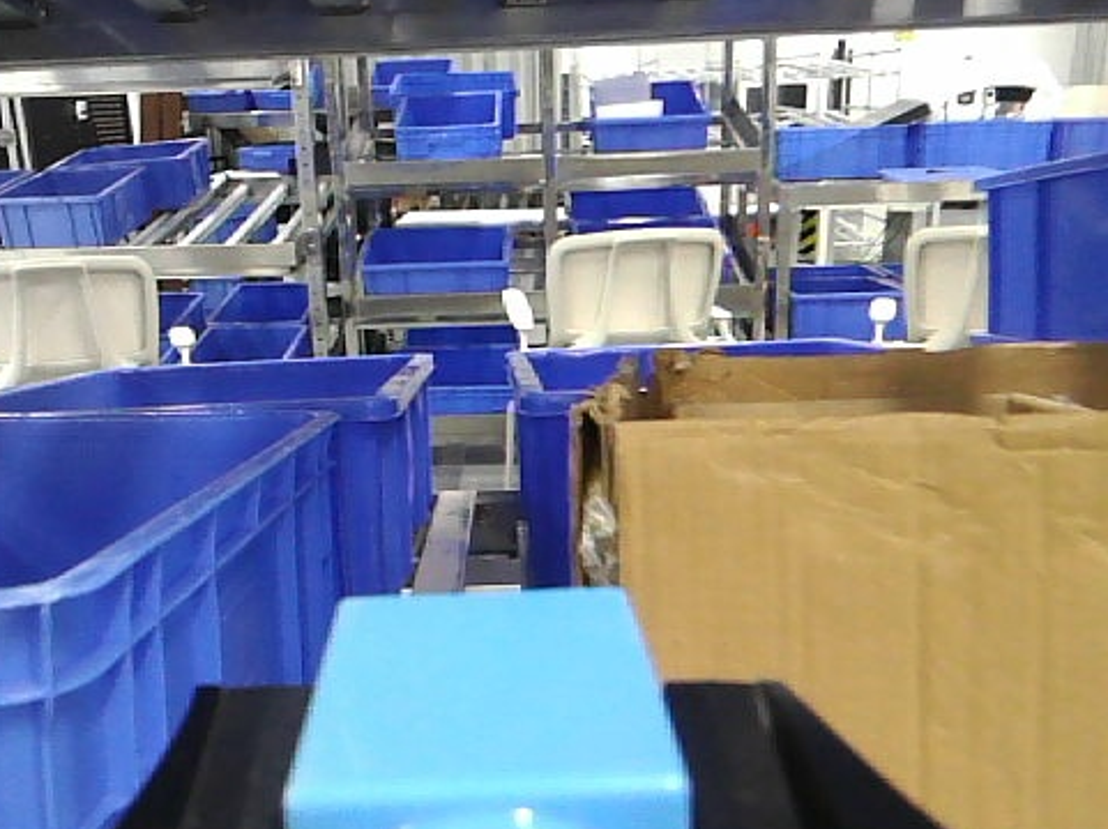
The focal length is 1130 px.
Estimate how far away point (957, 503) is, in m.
0.401
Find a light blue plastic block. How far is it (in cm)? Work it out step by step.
Position in the image: (487, 800)
Edge pixels: (286, 818), (689, 818)
Apparent size = 689 - 286 = 403 px
Physical size ~ 3.0 cm
Depth = focal length * physical size / apparent size = 1130 * 3.0 / 403 = 8.4 cm
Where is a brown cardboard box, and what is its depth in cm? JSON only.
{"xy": [977, 576], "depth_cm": 40.3}
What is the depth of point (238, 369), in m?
1.139
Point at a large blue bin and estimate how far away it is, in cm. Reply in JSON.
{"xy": [1106, 254], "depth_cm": 90.5}
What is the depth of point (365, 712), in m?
0.093
